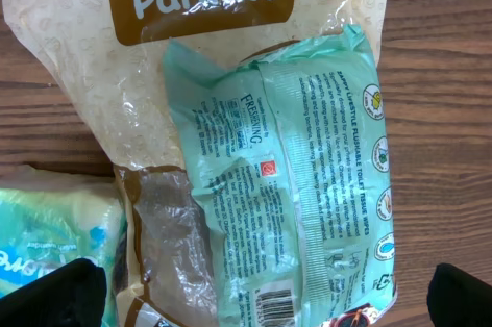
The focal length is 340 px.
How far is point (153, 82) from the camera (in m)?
0.121
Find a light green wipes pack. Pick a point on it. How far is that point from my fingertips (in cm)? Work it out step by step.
Where the fingertips would meet: at (258, 279), depth ~ 9.5 cm
Light green wipes pack: at (279, 122), depth ~ 11.7 cm
Ahead = object depth - fingertip depth = 11.7 - 9.5 = 2.2 cm
Right of the fingertips ~ 0.7 cm
Down from the fingertips ~ -4.7 cm
Straight-line distance = sqrt(ahead**2 + right**2 + down**2) = sqrt(2.2**2 + 0.7**2 + (-4.7)**2) = 5.2 cm
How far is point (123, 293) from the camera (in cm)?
15.4
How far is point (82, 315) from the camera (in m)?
0.090
